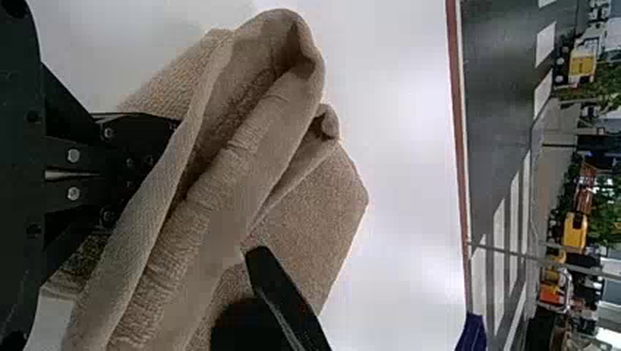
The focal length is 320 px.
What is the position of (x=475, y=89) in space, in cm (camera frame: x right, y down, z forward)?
(173.1, -88.8, 331.6)

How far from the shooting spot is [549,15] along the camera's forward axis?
236.12 inches

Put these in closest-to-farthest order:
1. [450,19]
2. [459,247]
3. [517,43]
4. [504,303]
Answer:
[459,247]
[450,19]
[517,43]
[504,303]

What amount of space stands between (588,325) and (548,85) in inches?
243.02

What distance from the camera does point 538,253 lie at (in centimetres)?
706.8

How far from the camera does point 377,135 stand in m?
0.382

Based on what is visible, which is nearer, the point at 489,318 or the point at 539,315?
the point at 489,318

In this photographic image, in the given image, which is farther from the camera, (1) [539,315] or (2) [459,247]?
(1) [539,315]

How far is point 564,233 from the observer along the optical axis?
7.612m

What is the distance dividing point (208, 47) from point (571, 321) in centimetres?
1095.1

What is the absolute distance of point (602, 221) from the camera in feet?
27.598

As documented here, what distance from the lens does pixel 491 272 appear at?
14.559ft

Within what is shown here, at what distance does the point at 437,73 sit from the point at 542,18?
6.877 meters

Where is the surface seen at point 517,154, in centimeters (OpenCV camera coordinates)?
(327.6, -31.5, 497.9)

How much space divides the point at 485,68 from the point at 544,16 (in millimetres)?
3537

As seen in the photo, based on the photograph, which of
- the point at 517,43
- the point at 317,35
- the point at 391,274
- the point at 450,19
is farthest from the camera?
the point at 517,43

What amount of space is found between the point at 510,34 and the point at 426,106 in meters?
4.731

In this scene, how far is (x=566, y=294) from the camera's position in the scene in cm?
710.1

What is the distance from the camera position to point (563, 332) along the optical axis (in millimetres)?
7629

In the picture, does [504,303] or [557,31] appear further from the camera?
[557,31]

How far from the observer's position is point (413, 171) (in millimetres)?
458

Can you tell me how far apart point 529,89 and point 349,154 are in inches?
245.57

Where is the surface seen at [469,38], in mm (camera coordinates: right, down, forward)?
(1549, -1325, 3071)
